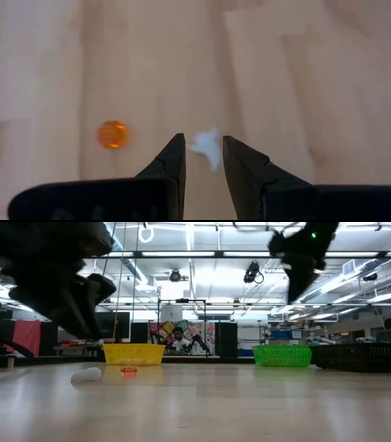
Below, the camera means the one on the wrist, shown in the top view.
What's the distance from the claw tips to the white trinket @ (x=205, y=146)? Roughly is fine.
Roughly 5cm
